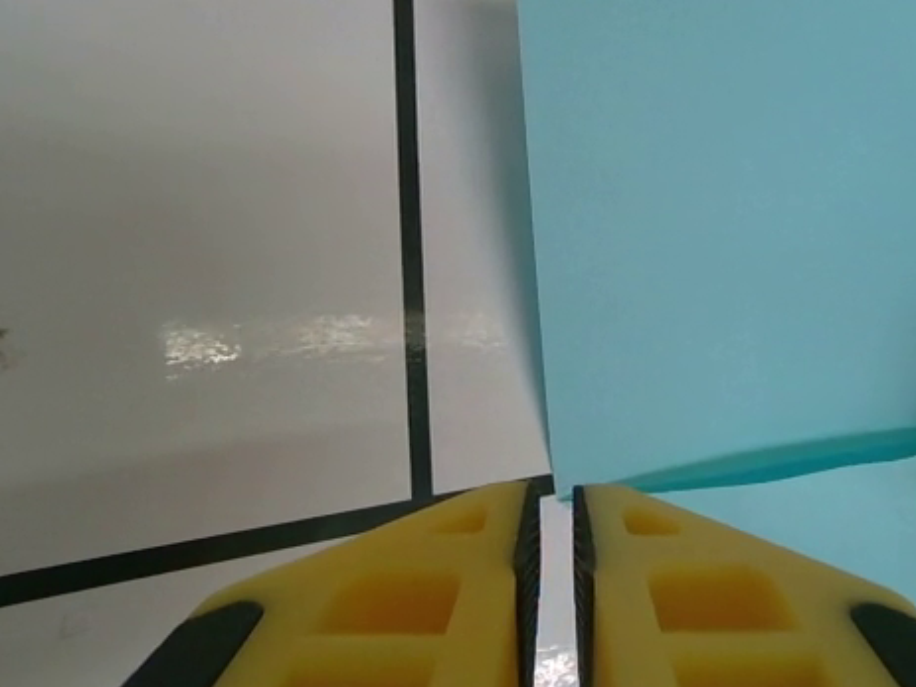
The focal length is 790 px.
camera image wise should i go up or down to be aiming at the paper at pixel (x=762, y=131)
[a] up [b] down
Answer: a
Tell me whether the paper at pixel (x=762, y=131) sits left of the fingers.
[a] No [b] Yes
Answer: a
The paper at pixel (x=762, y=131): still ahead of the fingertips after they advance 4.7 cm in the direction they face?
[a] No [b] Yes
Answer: b
